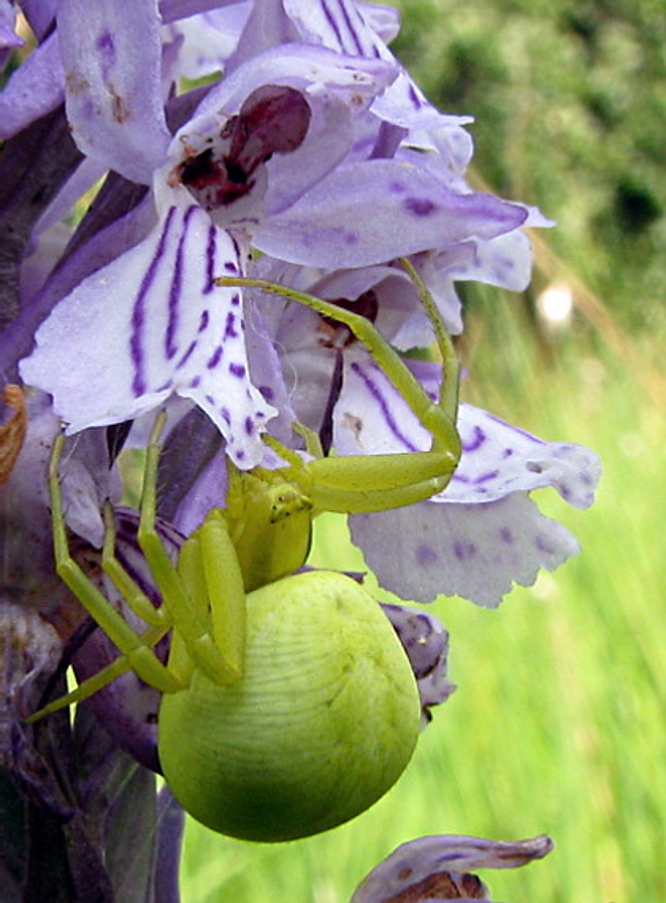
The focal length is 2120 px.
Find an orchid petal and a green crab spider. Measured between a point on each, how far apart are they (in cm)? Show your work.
Orchid petal: pixel (376, 211), depth: about 6.9 cm
Green crab spider: pixel (271, 628), depth: about 6.7 cm
Offset in the image plane: about 1.4 cm
Depth offset = 6.9 - 6.7 = 0.2 cm
Total distance = sqrt(offset in the image plane^2 + depth offset^2) = sqrt(1.4^2 + 0.2^2) = 1.4 cm
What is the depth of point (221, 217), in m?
0.07
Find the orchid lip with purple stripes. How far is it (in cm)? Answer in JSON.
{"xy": [154, 336], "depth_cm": 6.5}
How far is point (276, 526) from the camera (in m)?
0.07
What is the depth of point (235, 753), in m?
0.06
